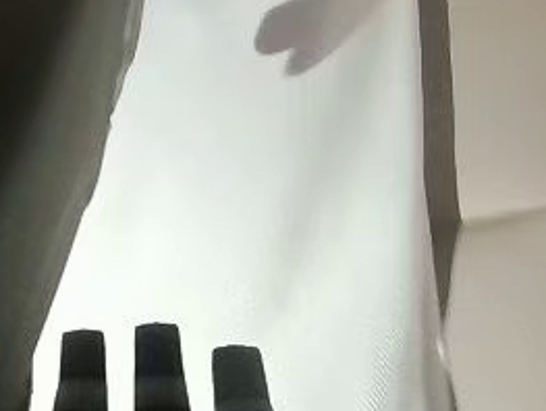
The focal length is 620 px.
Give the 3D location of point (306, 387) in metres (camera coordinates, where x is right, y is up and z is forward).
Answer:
(0.018, -0.094, 0.340)

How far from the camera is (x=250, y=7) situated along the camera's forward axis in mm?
333

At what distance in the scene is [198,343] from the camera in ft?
1.06

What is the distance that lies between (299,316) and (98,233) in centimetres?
11.2

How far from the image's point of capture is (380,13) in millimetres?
356

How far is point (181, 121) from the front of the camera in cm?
32.5

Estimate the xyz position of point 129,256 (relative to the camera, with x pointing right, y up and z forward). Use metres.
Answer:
(-0.071, -0.024, 0.322)

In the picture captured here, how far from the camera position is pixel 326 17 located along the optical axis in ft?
1.13

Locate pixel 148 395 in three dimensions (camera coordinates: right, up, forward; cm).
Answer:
(-2.6, -4.1, 13.5)

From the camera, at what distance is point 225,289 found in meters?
0.33

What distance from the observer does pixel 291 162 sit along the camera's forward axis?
1.104 ft

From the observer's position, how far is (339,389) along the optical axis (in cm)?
34.9

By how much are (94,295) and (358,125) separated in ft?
0.51

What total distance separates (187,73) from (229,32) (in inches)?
1.05

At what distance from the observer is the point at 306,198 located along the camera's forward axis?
0.34 m
